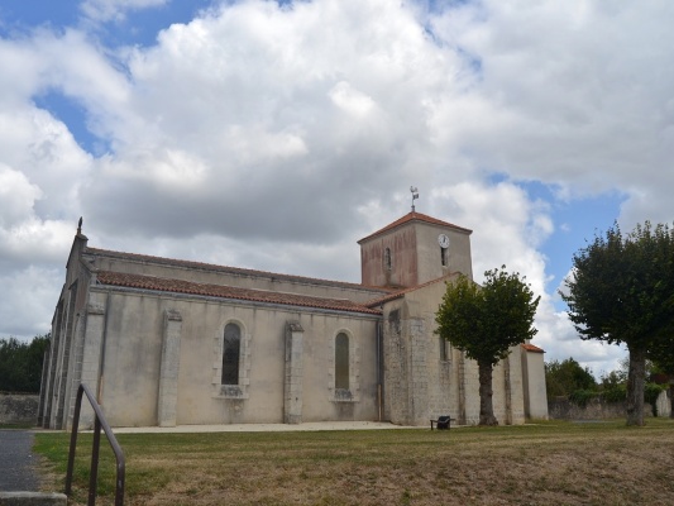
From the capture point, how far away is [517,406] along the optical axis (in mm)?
32146

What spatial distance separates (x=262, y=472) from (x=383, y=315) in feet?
72.1

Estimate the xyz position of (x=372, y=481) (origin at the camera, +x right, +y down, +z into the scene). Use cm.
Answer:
(56, 364, 933)

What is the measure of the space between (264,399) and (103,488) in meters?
19.1

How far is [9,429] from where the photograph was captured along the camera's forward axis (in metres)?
26.4

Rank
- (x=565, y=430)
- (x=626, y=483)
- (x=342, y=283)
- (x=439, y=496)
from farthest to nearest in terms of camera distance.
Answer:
(x=342, y=283), (x=565, y=430), (x=626, y=483), (x=439, y=496)

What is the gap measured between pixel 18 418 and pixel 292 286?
68.1 ft

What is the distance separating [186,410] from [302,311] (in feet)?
23.6

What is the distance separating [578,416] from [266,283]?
28.6 m

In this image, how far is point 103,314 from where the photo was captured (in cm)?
2356

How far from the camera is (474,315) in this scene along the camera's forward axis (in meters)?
26.3

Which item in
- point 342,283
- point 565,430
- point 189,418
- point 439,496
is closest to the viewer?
point 439,496

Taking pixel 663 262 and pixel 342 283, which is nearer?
pixel 663 262

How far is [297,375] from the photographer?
2718 centimetres

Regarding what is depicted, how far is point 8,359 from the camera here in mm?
51309

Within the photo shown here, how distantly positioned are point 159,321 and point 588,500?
19.3 metres

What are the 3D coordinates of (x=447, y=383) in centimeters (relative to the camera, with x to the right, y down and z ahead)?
(566, 675, 3017)

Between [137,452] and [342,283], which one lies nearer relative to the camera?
[137,452]

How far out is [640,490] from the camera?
1072 cm

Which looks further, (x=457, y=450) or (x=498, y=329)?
(x=498, y=329)

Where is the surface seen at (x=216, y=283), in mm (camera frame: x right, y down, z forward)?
(-6392, 1657, 31106)

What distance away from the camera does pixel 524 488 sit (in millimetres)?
9860

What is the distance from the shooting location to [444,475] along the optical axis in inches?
393
